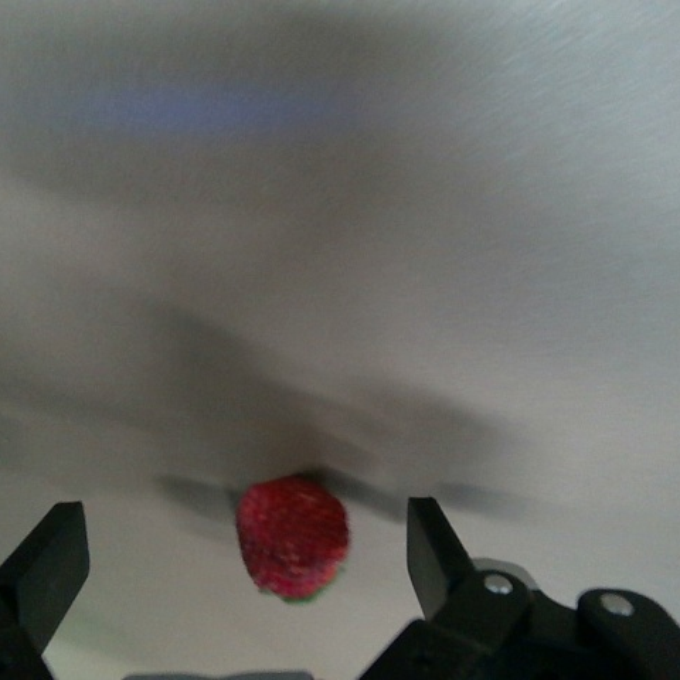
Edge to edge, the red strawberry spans 30 mm.
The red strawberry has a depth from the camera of 148 mm.
